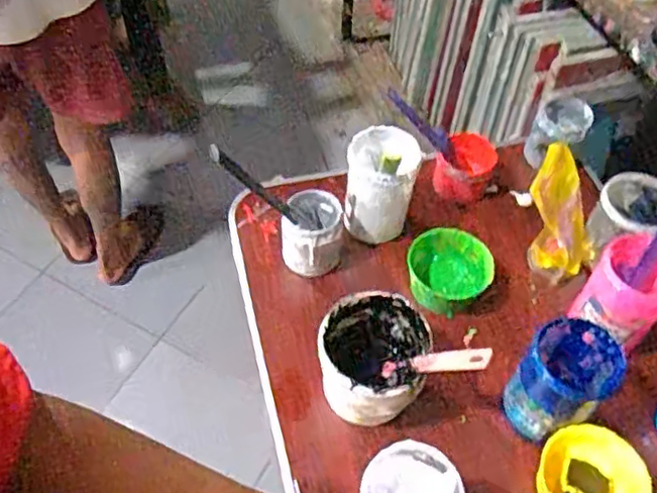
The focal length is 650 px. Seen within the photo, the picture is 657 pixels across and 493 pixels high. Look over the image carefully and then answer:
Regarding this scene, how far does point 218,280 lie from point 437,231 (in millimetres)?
879

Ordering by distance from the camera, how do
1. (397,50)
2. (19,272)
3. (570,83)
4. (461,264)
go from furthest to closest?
(397,50)
(19,272)
(570,83)
(461,264)

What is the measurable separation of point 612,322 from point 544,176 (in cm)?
20.1

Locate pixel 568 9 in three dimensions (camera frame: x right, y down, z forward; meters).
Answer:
(0.515, -0.509, 1.401)

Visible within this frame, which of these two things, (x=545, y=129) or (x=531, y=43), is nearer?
(x=545, y=129)

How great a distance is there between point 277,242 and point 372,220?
14.5cm

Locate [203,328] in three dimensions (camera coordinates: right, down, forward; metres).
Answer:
(-0.302, 0.197, 1.559)

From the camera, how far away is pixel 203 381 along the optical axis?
146.5 cm

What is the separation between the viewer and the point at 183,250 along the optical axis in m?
1.734

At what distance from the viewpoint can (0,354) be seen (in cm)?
38.4

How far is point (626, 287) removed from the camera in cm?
79.6

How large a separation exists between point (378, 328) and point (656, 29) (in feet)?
2.515

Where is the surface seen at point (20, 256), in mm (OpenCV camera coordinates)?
(-810, 25, 1686)

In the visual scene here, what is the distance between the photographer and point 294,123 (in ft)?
7.451

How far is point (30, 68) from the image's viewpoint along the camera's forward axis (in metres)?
1.051

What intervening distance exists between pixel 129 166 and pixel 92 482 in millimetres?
1423

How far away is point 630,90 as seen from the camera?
1315 millimetres

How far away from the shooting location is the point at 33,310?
1676 mm

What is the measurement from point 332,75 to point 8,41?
1332mm

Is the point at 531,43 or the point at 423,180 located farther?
the point at 531,43

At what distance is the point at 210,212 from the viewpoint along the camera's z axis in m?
1.750

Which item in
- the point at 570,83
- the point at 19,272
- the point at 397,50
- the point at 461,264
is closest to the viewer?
the point at 461,264

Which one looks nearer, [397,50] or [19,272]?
[19,272]
